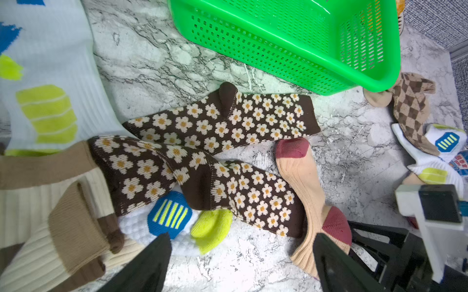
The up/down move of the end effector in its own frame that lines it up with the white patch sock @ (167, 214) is 52 millimetres down.
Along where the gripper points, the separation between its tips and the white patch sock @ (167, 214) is 66 millimetres.
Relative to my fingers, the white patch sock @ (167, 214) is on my left.
